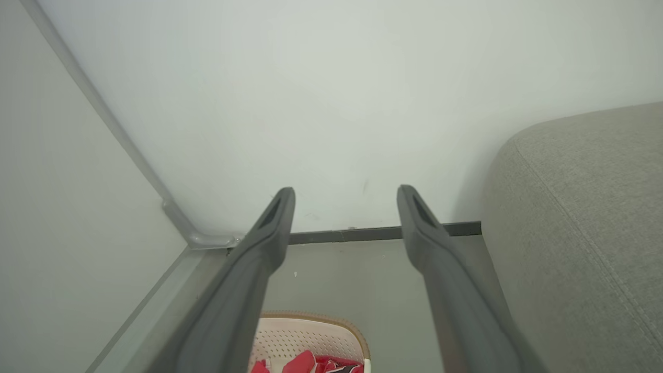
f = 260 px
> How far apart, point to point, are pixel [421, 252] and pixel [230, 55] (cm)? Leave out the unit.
56.8
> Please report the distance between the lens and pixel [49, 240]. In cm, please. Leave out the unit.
51.7
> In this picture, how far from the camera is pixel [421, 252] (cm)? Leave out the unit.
8.4
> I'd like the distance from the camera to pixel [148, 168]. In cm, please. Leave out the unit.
73.8
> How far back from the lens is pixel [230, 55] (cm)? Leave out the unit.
51.6
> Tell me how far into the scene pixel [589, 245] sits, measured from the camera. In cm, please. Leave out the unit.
24.4
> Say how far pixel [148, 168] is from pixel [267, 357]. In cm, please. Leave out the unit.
60.5
